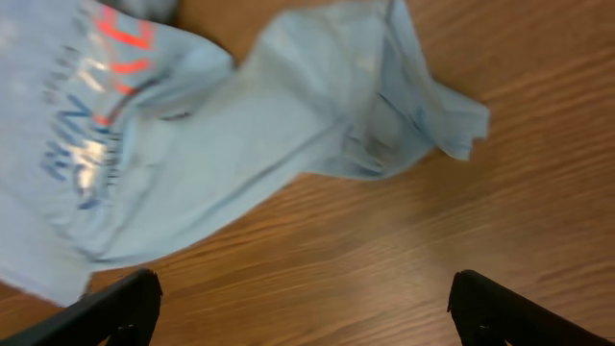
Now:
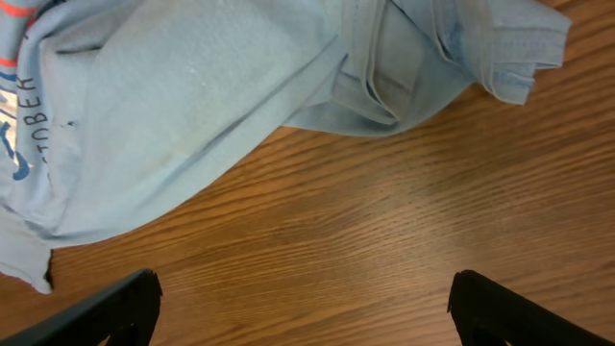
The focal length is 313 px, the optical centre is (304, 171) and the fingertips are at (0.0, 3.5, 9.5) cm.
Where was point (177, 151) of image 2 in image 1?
[223, 189]
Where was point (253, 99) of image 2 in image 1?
[285, 153]
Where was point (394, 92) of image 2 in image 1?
[382, 150]
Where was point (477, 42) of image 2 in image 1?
[434, 120]
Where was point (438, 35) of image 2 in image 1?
[410, 115]
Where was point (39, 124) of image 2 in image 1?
[113, 166]
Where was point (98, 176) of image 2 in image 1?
[158, 206]
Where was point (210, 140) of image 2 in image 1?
[249, 182]
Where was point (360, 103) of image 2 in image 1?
[359, 156]
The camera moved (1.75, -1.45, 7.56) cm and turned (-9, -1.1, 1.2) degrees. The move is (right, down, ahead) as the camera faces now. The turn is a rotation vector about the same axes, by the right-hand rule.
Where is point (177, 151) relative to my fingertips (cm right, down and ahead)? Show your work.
In image 1: (223, 189)
Lens distortion: small
Without the rotation = (223, 189) rotated by (9, 1.1, -1.2) degrees = (229, 141)
Disparity in x = 229 − 177 = 52 px
Pixels from centre = 229 − 304 = -75 px
Depth = (focal length × move right − pixels from centre × move ahead) ÷ disparity = (313 × 1.75 − (-75) × 7.56) ÷ 52 = (547.75 − (-567)) ÷ 52 = 1114.75 ÷ 52 = 21.4 cm
Right of the camera = (x − centre x) × depth ÷ focal length = (177 − 304) × 21.4 ÷ 313 = -8.7 cm
Down from the camera = (y − centre y) × depth ÷ focal length = (151 − 171) × 21.4 ÷ 313 = -1.4 cm
Offset = (right, down, depth) − fingertips = (-8.7, -1.4, 21.4) − (0.0, 3.5, 9.5) = (-8.7, -4.9, 11.9) cm
Would closing now pinch that exact spot? no
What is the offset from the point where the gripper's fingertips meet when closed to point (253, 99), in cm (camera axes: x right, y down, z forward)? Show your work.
In image 1: (285, 153)
Lens distortion: small
Without the rotation = (285, 153) rotated by (9, 1.1, -1.2) degrees = (290, 103)
Disparity in x = 290 − 253 = 37 px
Pixels from centre = 290 − 304 = -14 px
Depth = (focal length × move right − pixels from centre × move ahead) ÷ disparity = (313 × 1.75 − (-14) × 7.56) ÷ 37 = (547.75 − (-105.84)) ÷ 37 = 653.59 ÷ 37 = 17.7 cm
Right of the camera = (x − centre x) × depth ÷ focal length = (253 − 304) × 17.7 ÷ 313 = -2.9 cm
Down from the camera = (y − centre y) × depth ÷ focal length = (99 − 171) × 17.7 ÷ 313 = -4.1 cm
Offset = (right, down, depth) − fingertips = (-2.9, -4.1, 17.7) − (0.0, 3.5, 9.5) = (-2.9, -7.6, 8.2) cm
Would closing now pinch that exact spot? no
